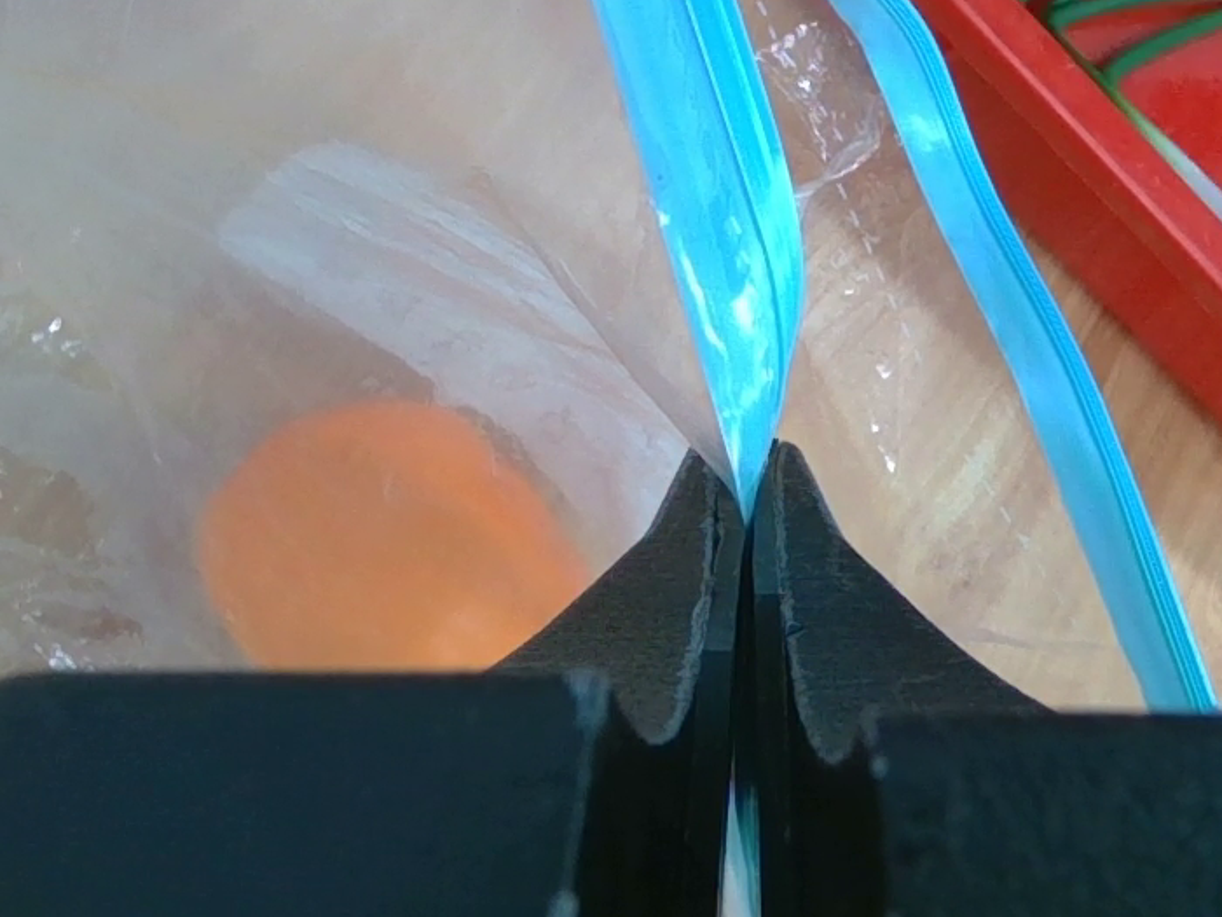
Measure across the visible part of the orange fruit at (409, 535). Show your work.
Real size ≈ 8.7 cm
Endpoints: (199, 535), (564, 535)
Size in pixels = 564 - 199 = 365 px
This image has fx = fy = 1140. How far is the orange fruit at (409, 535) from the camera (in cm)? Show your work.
Distance from the camera = focal length × real size / size in pixels = 1140 × 8.7 / 365 = 27.2 cm
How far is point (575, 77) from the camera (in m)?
0.30
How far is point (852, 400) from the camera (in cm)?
32.7
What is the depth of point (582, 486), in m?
0.30
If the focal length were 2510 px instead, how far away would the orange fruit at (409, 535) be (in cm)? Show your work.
Distance from the camera = focal length × real size / size in pixels = 2510 × 8.7 / 365 = 59.8 cm
